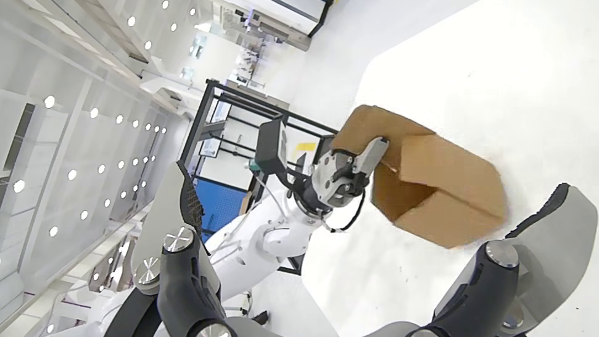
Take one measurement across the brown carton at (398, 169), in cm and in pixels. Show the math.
Actual size: about 20.6 cm
Endpoints: (337, 135), (500, 226)
Size in the image = sqrt((500 - 337)^2 + (226 - 135)^2) = 187 px
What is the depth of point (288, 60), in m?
5.145
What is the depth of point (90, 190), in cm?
540.2
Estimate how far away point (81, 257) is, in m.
5.164
